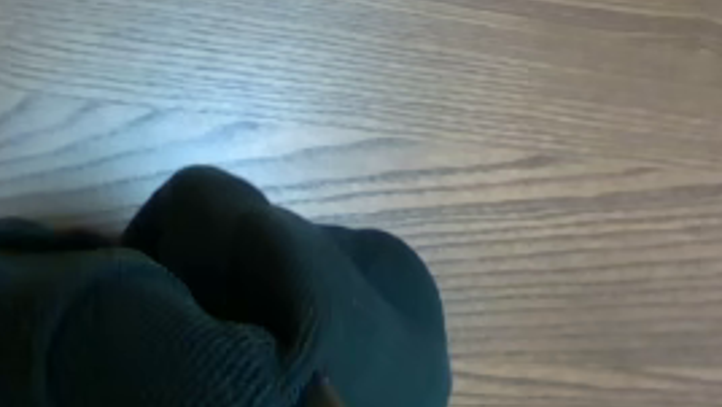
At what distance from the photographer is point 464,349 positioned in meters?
0.507

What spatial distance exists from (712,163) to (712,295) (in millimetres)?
83

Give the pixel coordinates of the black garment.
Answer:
(82, 338)

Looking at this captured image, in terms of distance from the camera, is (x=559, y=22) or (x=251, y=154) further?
(x=559, y=22)

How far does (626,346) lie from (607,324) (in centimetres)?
1.8

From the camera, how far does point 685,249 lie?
0.572m

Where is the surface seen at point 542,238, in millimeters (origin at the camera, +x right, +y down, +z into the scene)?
(105, 19, 531)

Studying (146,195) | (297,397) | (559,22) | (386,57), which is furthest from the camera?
(559,22)

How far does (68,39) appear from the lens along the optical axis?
1.395ft

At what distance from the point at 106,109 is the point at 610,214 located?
0.308 m

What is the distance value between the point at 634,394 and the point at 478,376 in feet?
0.347

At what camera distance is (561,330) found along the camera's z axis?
1.749 ft

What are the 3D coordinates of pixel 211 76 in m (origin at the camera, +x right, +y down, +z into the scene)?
(-0.079, -0.067, 0.455)

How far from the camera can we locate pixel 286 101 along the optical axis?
0.471 meters

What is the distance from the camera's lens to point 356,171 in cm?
48.6

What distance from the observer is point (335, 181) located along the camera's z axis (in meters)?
0.480

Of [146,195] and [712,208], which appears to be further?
[712,208]

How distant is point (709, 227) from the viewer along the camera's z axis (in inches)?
22.88
